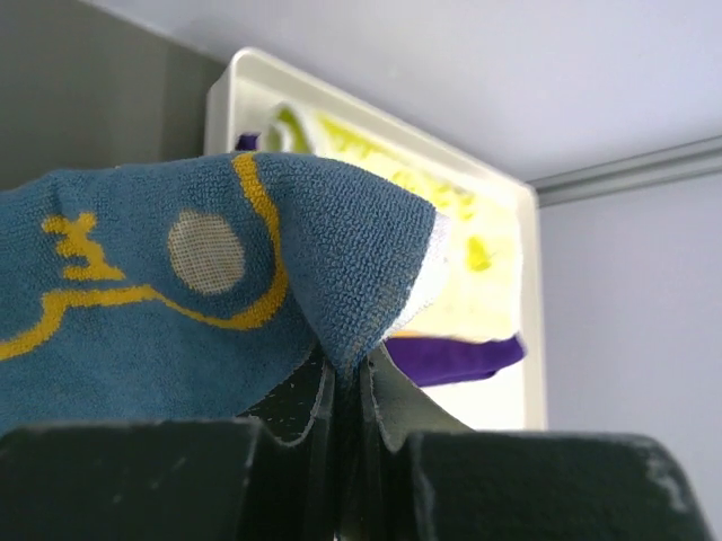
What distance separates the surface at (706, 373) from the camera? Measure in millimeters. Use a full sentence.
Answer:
Along the camera's viewing axis, the surface at (706, 373) is 444 millimeters out.
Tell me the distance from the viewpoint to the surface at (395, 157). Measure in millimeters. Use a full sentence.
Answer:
The estimated depth of the surface at (395, 157) from the camera is 301 millimeters.
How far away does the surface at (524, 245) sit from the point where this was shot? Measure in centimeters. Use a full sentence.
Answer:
From the viewpoint of this photo, the surface at (524, 245) is 49.6 centimeters away.
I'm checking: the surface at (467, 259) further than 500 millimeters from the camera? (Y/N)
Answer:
N
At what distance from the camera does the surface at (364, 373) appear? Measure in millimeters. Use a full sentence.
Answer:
The depth of the surface at (364, 373) is 99 millimeters.
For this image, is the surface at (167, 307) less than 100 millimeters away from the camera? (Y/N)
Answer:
N
